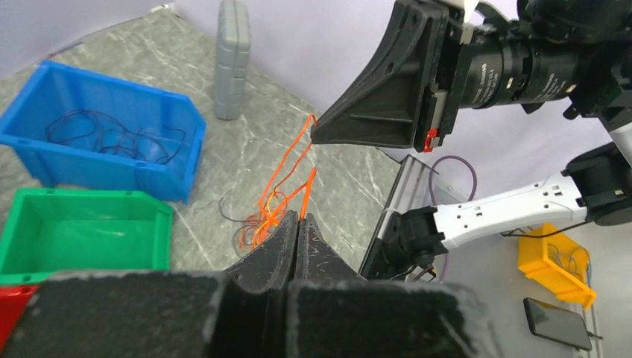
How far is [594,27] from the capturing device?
0.663 ft

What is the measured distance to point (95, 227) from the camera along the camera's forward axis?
0.476 m

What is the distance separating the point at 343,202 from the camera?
0.674 m

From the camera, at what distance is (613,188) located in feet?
1.342

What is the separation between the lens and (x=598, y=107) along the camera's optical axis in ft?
0.800

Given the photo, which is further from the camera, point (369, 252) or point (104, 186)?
point (369, 252)

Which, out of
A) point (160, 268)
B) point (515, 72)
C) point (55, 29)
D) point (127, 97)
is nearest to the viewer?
point (515, 72)

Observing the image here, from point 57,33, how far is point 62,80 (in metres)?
0.192

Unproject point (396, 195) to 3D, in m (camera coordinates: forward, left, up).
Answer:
(0.737, -0.187, -0.034)

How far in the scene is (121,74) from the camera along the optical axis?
0.638 metres

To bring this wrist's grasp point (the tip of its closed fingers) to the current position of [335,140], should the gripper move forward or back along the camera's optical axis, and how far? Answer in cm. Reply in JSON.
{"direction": "forward", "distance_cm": 11.2}

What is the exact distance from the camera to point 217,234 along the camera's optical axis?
542 mm

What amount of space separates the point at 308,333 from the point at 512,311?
0.820 m

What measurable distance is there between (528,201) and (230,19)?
1.778ft

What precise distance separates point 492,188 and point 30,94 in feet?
2.970

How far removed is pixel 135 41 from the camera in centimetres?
69.6

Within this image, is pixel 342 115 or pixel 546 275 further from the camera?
pixel 546 275

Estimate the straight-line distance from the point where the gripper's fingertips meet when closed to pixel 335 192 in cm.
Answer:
53.3

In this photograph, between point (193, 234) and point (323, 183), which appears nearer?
point (193, 234)

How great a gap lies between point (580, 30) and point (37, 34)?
0.771 meters

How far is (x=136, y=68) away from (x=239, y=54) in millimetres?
276

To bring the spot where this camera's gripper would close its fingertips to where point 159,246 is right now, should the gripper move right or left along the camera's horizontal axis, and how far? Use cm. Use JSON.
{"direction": "left", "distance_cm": 21.6}

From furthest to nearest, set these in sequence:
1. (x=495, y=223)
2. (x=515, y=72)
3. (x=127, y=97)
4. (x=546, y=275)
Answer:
(x=546, y=275) → (x=127, y=97) → (x=495, y=223) → (x=515, y=72)

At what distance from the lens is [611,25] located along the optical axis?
0.665ft

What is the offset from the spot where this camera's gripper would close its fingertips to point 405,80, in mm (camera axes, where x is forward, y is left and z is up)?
(84, -72, 90)

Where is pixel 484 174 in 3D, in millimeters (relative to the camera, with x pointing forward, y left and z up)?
(768, -405, 15)

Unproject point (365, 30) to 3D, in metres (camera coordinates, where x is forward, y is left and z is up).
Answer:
(0.654, -0.103, 0.306)
